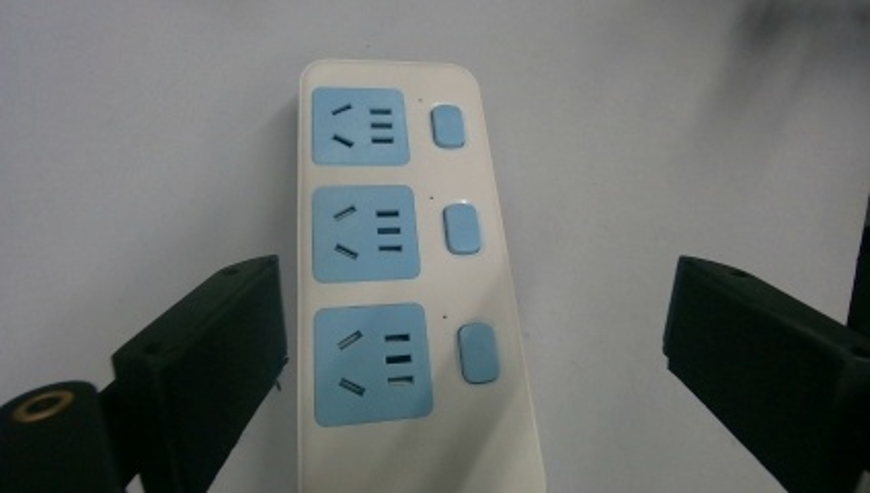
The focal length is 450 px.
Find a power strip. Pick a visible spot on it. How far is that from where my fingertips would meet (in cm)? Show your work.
Where the fingertips would meet: at (473, 276), depth ≈ 11.4 cm
Power strip: at (417, 415), depth ≈ 13.3 cm
Forward = object depth - fingertip depth = 13.3 - 11.4 = 1.9 cm
Right of the fingertips ≈ -1.5 cm
Down from the fingertips ≈ 4.3 cm
Total distance = sqrt(forward^2 + right^2 + down^2) = sqrt(1.9^2 + (-1.5)^2 + 4.3^2) = 4.9 cm
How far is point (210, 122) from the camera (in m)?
0.189
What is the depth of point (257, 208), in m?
0.178
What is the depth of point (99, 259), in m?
0.162
